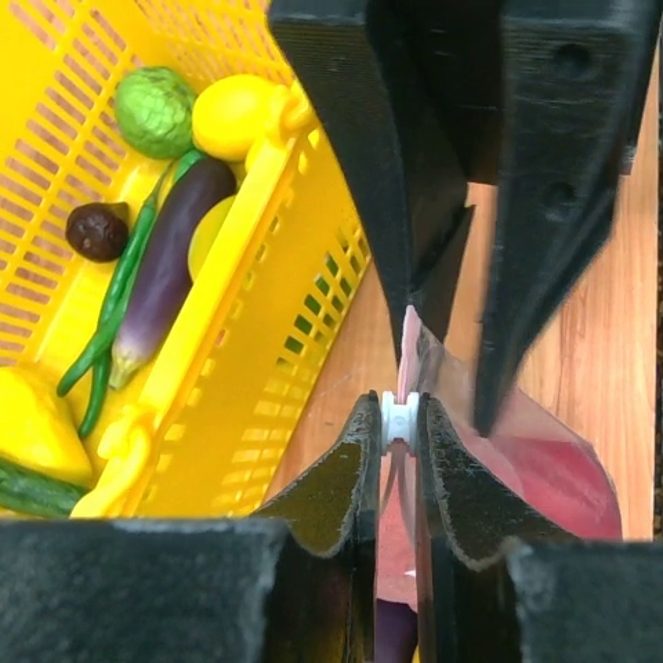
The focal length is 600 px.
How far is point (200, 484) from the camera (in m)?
0.327
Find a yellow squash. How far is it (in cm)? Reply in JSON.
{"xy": [20, 410], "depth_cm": 45.7}
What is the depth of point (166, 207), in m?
0.482
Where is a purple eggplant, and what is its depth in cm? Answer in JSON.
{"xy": [207, 185], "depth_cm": 48.7}
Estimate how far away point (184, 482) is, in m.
0.305
